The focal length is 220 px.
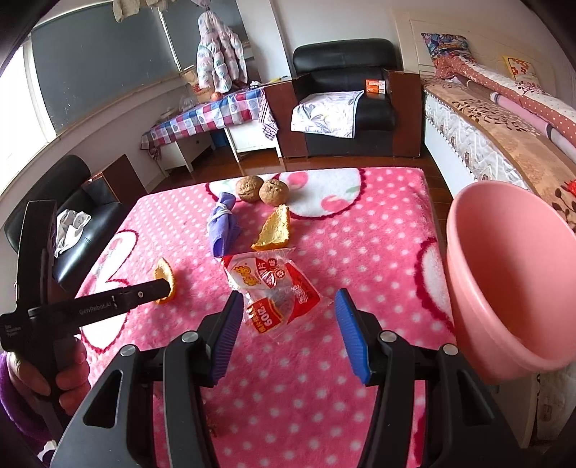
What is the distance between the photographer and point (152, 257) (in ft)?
0.877

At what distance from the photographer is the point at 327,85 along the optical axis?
130.6 cm

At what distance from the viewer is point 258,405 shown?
12.4 cm

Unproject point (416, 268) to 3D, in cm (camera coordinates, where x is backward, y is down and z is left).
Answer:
(-16.3, 2.6, -10.7)

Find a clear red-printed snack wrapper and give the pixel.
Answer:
[275,288]

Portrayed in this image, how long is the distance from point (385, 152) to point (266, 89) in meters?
0.810

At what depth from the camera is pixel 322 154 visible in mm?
1346

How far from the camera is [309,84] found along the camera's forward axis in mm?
1268

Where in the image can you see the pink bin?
(504, 274)

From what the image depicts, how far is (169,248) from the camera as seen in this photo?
0.272 m

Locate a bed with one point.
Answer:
[504, 126]

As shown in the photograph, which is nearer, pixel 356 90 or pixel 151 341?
pixel 151 341

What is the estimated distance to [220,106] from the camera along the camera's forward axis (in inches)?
49.64

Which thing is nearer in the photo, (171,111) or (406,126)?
(406,126)

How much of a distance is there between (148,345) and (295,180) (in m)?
0.269

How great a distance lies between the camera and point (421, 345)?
0.121 m

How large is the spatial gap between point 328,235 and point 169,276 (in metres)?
0.180

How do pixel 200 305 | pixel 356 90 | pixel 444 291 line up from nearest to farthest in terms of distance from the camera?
pixel 444 291 < pixel 200 305 < pixel 356 90

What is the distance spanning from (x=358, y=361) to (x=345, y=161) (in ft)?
4.436

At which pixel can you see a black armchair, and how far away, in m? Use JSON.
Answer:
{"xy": [376, 114], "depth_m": 1.020}

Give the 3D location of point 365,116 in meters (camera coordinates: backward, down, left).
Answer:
(-1.043, -0.670, -0.421)
